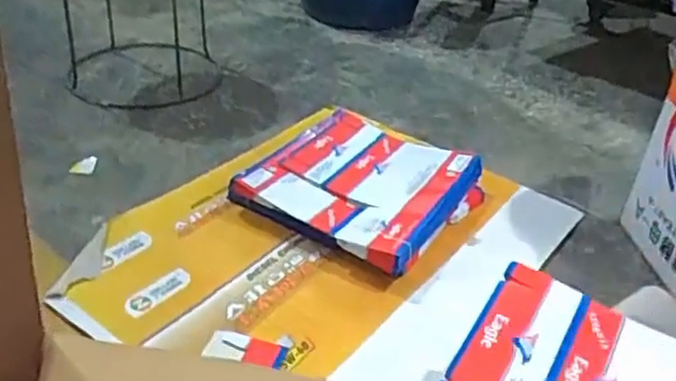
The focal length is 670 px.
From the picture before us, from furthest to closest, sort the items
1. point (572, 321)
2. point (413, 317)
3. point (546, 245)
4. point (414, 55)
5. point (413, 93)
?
1. point (414, 55)
2. point (413, 93)
3. point (546, 245)
4. point (413, 317)
5. point (572, 321)

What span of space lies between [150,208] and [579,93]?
108.0 cm

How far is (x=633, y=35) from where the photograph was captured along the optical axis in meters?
1.895

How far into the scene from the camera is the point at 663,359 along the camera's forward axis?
28.40 inches

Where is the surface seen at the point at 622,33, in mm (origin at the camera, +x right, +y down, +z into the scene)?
(812, -447, 1922)

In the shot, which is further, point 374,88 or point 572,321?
point 374,88

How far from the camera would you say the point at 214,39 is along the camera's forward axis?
5.508ft

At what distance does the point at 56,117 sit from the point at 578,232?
1.000 metres

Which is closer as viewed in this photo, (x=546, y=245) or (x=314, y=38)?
(x=546, y=245)

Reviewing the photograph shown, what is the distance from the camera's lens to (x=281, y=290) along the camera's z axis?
3.233 feet

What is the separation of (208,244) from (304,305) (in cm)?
20.8

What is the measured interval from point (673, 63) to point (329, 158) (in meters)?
0.566

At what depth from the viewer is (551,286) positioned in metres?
0.785

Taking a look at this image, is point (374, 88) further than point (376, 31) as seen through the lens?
No

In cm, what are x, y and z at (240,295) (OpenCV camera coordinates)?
(-14.2, 15.3, 98.2)

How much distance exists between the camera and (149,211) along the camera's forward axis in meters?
1.075

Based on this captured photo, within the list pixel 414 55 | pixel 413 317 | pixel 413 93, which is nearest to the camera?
pixel 413 317

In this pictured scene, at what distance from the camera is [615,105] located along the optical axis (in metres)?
1.622

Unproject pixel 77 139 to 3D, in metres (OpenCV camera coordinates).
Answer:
(-0.491, -0.096, 1.268)

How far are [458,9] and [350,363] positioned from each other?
137.2cm

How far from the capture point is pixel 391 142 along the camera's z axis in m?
1.250

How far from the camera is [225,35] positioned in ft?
5.556

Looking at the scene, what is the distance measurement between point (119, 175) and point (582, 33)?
4.616ft
